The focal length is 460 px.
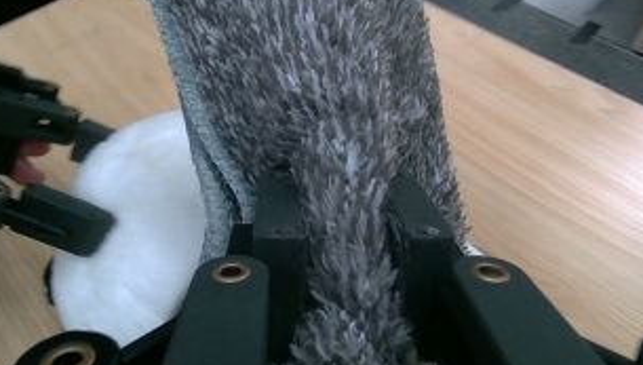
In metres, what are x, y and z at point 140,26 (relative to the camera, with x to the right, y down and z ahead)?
(-0.171, -0.147, 0.417)

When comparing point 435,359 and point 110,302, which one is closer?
point 435,359

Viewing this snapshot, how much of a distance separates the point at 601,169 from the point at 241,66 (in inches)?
12.26

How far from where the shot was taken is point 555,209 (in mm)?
306

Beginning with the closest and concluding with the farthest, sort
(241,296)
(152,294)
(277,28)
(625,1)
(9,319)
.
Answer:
(241,296)
(277,28)
(152,294)
(9,319)
(625,1)

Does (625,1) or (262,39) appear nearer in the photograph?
(262,39)

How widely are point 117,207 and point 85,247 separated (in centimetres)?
2.1

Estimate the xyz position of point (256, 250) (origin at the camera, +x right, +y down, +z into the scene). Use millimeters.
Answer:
(-11, 11, 75)

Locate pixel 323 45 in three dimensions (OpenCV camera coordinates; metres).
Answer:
(0.000, -0.028, 0.094)

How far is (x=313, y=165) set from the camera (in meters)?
0.089

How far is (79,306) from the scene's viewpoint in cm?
18.9

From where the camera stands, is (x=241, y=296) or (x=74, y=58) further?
(x=74, y=58)

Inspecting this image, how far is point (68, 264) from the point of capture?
0.199 metres

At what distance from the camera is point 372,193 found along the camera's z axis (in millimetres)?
87

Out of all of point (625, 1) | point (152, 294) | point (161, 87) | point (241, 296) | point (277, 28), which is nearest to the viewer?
point (241, 296)

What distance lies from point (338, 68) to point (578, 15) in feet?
5.639

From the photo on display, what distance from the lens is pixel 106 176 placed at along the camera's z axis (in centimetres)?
20.1

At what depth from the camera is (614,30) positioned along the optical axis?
145.8 centimetres

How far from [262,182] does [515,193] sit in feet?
0.861

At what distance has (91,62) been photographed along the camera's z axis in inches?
15.23

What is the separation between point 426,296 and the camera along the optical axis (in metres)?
0.079

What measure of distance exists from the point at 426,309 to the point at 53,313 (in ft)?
0.838

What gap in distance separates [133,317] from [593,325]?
240 mm
